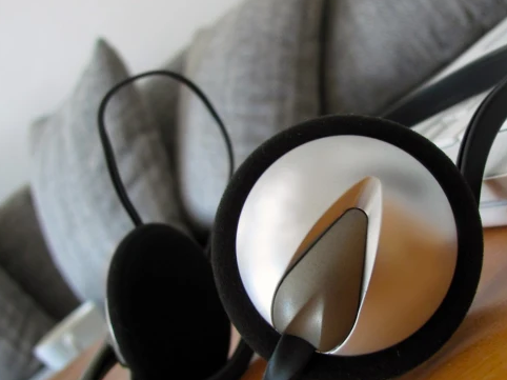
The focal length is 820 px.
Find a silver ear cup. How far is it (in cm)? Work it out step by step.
Location: (389, 234)
Edges: (255, 183), (450, 284)
Size in pixels = √((450 - 255)² + (284 - 183)²) = 220 px
Actual size ≈ 5.0 cm
Depth = focal length · actual size / size in pixels = 820 · 5.0 / 220 = 18.6 cm
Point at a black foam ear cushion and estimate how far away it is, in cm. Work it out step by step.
Location: (409, 345)
Edges: (222, 198), (468, 305)
Size in pixels = √((468 - 222)² + (305 - 198)²) = 268 px
Actual size ≈ 6.3 cm
Depth = focal length · actual size / size in pixels = 820 · 6.3 / 268 = 19.3 cm
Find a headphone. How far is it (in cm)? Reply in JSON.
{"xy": [339, 241], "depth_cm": 18.3}
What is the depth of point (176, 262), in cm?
27.1
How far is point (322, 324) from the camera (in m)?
0.182
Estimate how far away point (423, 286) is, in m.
0.187
